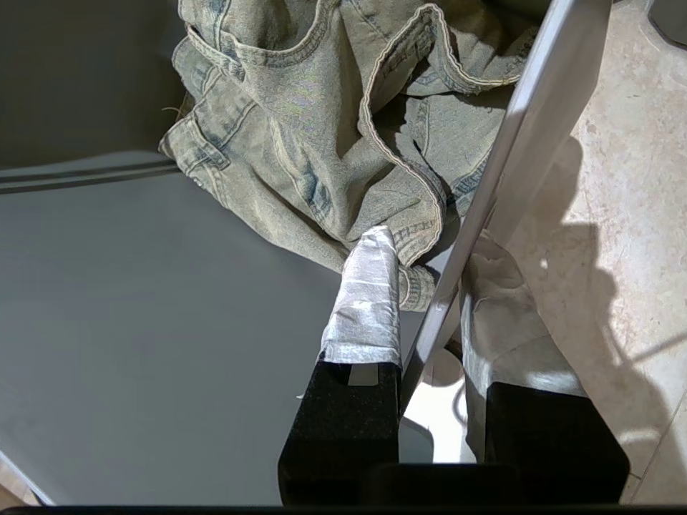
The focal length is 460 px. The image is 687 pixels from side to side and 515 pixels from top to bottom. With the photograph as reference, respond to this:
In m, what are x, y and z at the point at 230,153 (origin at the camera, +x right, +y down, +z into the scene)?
(-0.087, -0.081, 0.369)

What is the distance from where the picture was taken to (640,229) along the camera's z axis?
61.2 centimetres

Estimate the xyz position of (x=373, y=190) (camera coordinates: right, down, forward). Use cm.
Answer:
(2.2, -4.8, 33.2)

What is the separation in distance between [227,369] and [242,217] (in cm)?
15.0

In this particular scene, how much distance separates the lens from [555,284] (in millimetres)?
680

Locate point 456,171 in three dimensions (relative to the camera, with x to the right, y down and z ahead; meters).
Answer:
(0.079, -0.060, 0.314)

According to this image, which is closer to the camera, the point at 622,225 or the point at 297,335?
the point at 297,335

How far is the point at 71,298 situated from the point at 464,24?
278 mm

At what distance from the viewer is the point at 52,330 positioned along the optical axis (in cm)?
23.6

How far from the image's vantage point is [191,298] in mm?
279

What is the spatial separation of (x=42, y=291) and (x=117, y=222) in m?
0.075

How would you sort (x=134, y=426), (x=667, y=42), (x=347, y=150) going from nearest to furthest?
(x=134, y=426) < (x=347, y=150) < (x=667, y=42)

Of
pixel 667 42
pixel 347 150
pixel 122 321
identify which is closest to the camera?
pixel 122 321

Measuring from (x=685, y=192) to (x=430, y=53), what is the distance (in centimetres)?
49.6

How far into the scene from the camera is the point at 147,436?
0.667 feet

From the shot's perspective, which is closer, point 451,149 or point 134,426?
point 134,426

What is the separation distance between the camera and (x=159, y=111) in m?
0.391

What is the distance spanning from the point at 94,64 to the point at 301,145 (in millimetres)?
161

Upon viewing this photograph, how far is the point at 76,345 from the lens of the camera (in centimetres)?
23.4

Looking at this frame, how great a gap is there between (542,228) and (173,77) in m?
0.533

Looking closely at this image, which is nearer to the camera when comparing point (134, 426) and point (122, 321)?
point (134, 426)

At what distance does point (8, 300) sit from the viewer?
0.244m

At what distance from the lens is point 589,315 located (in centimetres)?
66.3
